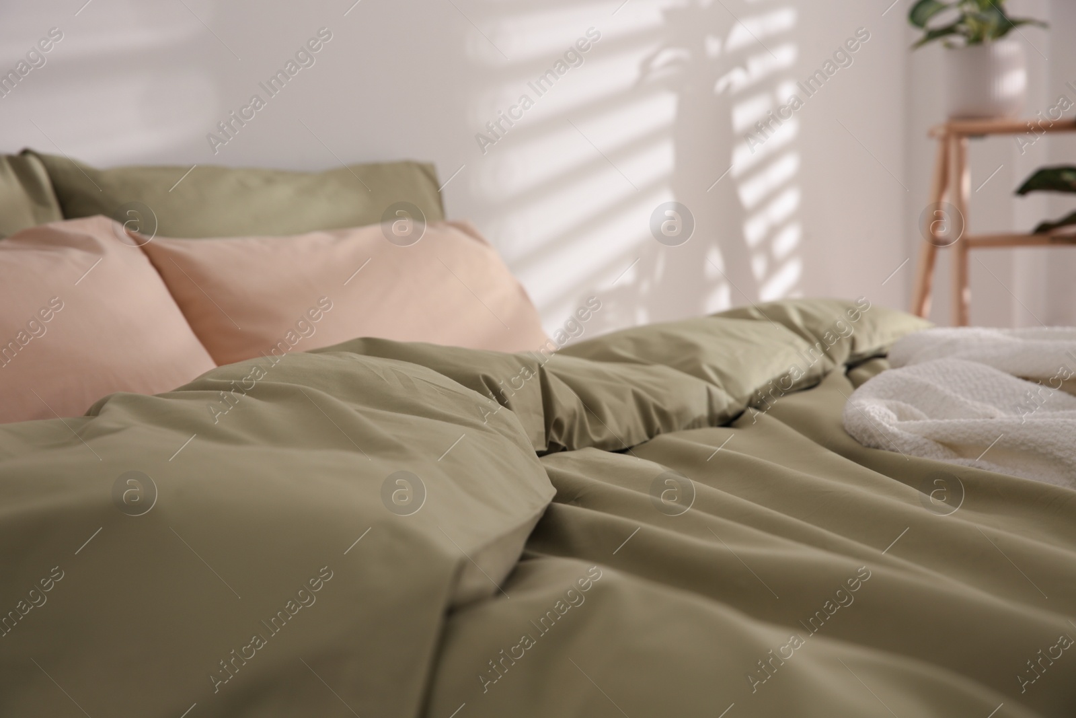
How far from the table leg seen at [961, 243] is the pink pillow seen at [346, 291]?
1.55 metres

What's the distance between the green pillow seen at [241, 195] and the white plant pot seen at [987, 80]?
1.71 metres

Determine the physical width of the white plant pot.
0.17 metres

Actual length of the green pillow seen at [241, 195], please.
0.59 metres

